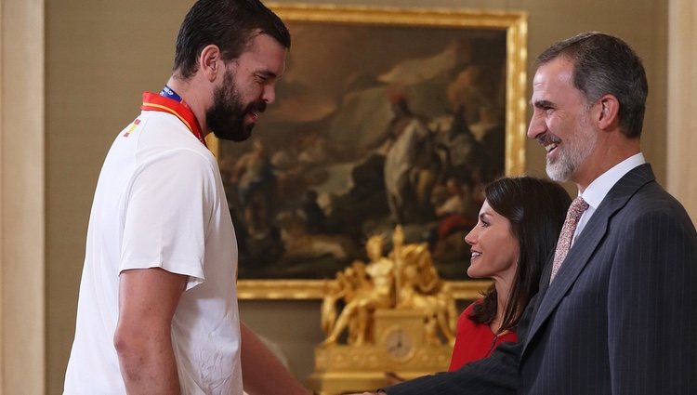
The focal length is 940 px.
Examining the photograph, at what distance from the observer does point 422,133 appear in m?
8.80

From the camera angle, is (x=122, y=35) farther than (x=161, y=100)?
Yes

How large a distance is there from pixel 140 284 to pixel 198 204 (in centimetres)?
25

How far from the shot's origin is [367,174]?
28.7ft

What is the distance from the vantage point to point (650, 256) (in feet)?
8.21

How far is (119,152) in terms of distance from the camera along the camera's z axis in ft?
8.32

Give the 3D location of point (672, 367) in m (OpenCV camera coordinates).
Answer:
(0.85, 0.45, 2.47)

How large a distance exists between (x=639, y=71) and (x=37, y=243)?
21.4ft

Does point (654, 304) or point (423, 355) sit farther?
point (423, 355)

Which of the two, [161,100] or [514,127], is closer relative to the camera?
[161,100]

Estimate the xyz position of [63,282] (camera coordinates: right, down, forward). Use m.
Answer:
(-2.56, 0.76, 8.48)

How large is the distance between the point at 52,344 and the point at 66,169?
1581 mm

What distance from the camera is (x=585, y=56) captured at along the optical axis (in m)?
3.03

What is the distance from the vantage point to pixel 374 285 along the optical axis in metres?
8.12

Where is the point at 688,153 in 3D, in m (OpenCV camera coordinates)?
(3.13, -0.40, 8.70)

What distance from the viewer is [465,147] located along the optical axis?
349 inches

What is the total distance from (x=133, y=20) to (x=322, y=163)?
215 centimetres

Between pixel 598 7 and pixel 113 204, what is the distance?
7.50 meters

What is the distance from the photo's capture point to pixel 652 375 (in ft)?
8.09

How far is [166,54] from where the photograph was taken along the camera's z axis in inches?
338

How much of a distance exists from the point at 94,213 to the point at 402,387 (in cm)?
145
